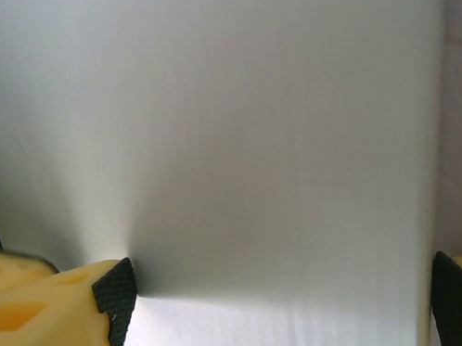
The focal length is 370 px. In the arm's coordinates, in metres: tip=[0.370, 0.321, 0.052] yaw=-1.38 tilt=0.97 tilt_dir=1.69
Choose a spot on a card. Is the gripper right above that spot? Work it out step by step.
Card: pixel (262, 100)
Where the gripper would land: (286, 274)
Error right in the image ≈ -0.012 m
Error up in the image ≈ 0.043 m
Image right, in the arm's axes = (cos(yaw), sin(yaw)) = (cos(-1.38), sin(-1.38)) = (0.190, -0.982)
Image up, in the arm's axes = (-sin(yaw), cos(yaw)) = (0.982, 0.190)
Move = error right · image right + error up · image up = -0.012 · (0.190, -0.982) + 0.043 · (0.982, 0.190) = (0.040, 0.020) m
Target = tip + move = (0.370, 0.321) + (0.040, 0.020) = (0.410, 0.341) m
Distance to move = √(0.040² + 0.020²) = 0.045 m
Lined up (within 0.02 m)? 0.045 ≥ 0.02, so no
